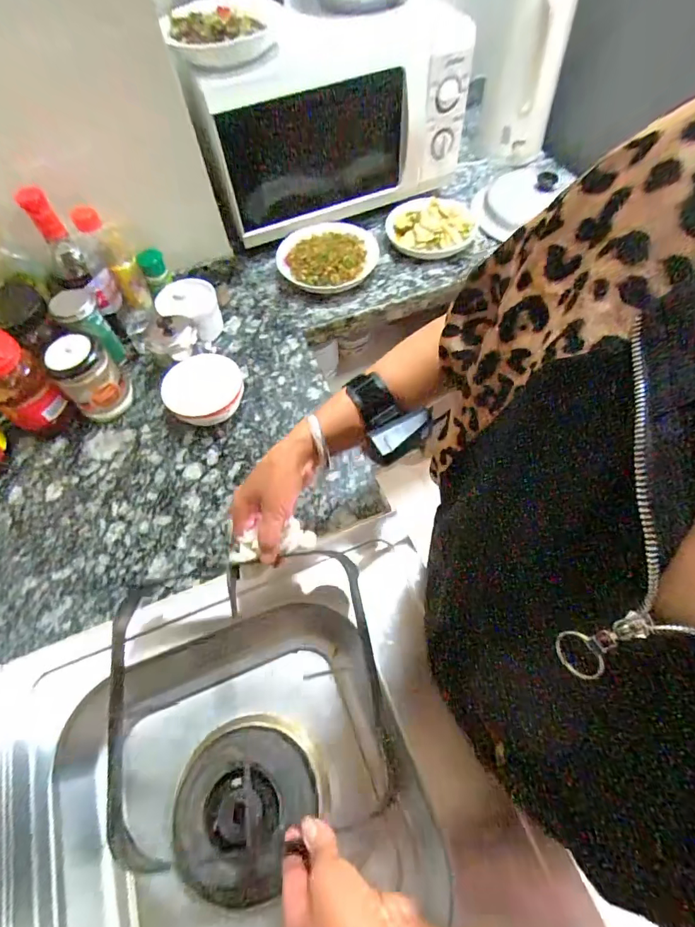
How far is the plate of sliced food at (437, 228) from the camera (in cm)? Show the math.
Edges: (385, 228), (477, 229)
Physical size ≈ 18.9 cm
Apparent size = √((477 - 385)² + (229 - 228)²) = 92 px
Focal length ≈ 440 px
Distance from the camera = focal length · physical size / apparent size = 440 · 18.9 / 92 = 90.4 cm
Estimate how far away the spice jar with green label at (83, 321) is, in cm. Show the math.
Edges: (48, 304), (127, 356)
Physical size ≈ 15.3 cm
Apparent size = √((127 - 48)² + (356 - 304)²) = 95 px
Distance from the camera = focal length · physical size / apparent size = 440 · 15.3 / 95 = 70.9 cm
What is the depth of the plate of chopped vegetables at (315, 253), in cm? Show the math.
Edges: (275, 259), (379, 259)
Physical size ≈ 20.5 cm
Apparent size = 379 - 275 = 104 px
Distance from the camera = focal length · physical size / apparent size = 440 · 20.5 / 104 = 86.7 cm
